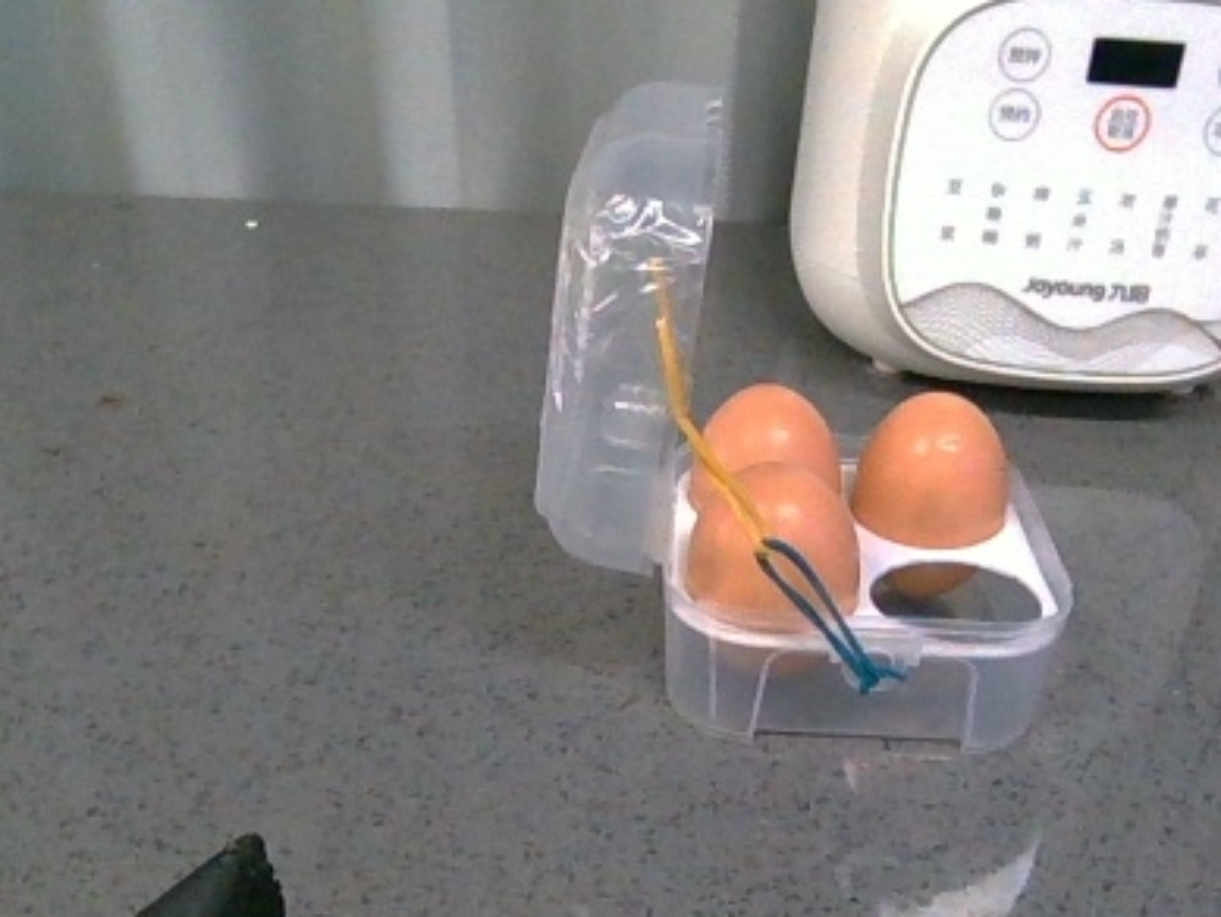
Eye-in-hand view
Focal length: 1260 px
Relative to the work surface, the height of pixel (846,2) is 5.5 inches.
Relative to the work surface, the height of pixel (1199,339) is 1.6 inches.
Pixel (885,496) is 1.7 inches above the work surface.
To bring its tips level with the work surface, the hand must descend 4.7 inches.
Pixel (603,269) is 4.6 inches above the work surface.
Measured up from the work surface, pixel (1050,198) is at 3.5 inches.
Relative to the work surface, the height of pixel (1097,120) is 4.5 inches.
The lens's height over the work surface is 7.5 inches.
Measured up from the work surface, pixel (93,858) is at 0.0 inches.
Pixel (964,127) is 4.3 inches above the work surface.
